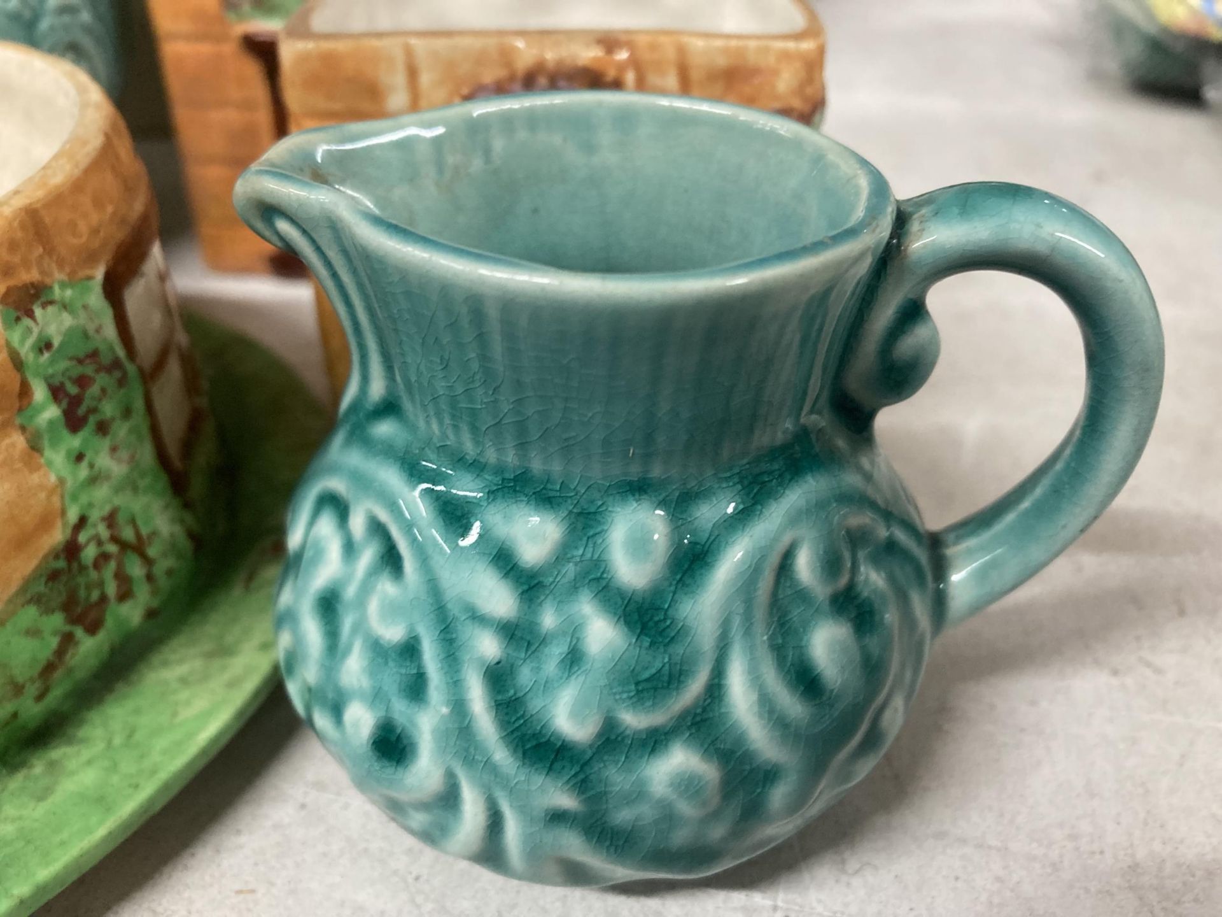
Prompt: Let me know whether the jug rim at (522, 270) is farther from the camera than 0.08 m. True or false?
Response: true

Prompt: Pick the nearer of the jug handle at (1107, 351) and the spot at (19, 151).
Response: the jug handle at (1107, 351)

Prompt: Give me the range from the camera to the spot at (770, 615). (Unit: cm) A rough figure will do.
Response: about 21 cm

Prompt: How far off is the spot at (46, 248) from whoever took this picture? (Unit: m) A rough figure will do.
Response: about 0.23 m

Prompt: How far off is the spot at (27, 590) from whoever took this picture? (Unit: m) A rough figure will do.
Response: about 0.23 m

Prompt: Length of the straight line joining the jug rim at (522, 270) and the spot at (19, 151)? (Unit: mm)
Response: about 137 mm

